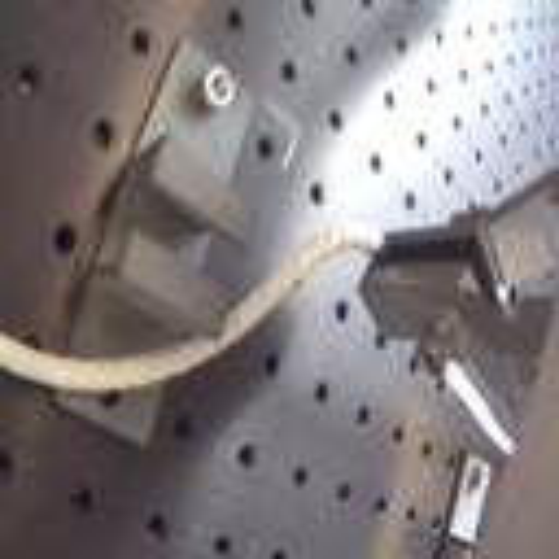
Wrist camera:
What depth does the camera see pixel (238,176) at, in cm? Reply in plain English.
Pixel (238,176) has a depth from the camera of 13 cm.
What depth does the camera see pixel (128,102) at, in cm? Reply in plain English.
Pixel (128,102) has a depth from the camera of 11 cm.
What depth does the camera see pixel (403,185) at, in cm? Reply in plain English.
Pixel (403,185) has a depth from the camera of 18 cm.
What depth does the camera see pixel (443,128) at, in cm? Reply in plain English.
Pixel (443,128) has a depth from the camera of 20 cm.
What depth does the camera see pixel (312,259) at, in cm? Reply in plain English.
Pixel (312,259) has a depth from the camera of 13 cm.
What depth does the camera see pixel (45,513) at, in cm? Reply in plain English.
Pixel (45,513) has a depth from the camera of 10 cm.
